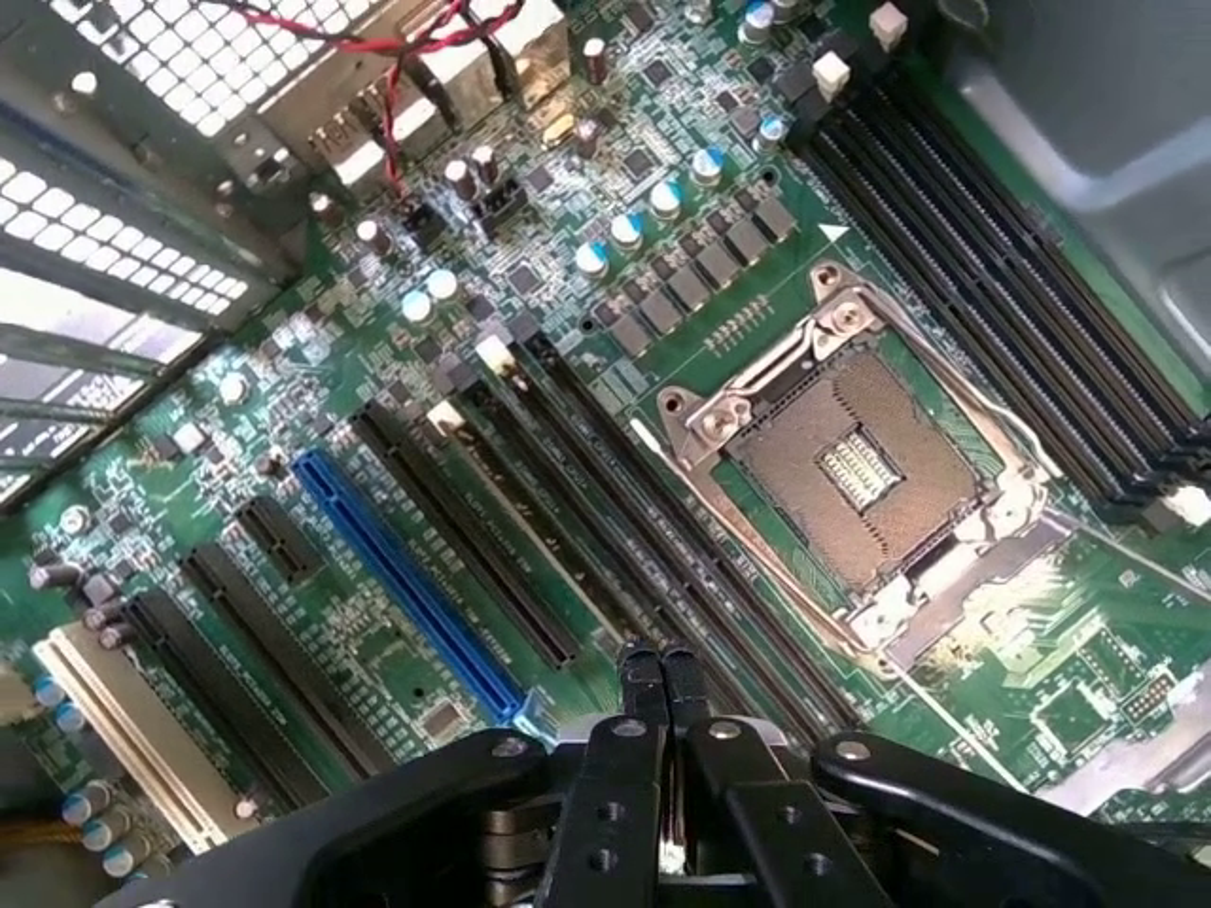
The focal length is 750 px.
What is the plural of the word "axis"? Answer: Axes
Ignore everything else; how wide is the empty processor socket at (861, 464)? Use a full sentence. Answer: The true width of the empty processor socket at (861, 464) is 2.3 in.
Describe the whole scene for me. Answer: A green motherboard sits at an angle inside a metal computer case, with long slots on both sides of a square socket in a metal frame. More slots, including a blue one and a cream one, are toward the lower left, and red and black wires run across the top. A black two-fingered gripper reaches in from the bottom edge.
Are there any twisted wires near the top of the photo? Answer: Yes, a twisted pair of red and black wires runs across the top.
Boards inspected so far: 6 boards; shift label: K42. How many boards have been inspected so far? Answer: 6 boards have been inspected so far.
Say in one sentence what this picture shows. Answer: A black gripper is held over a green computer motherboard inside a metal case.
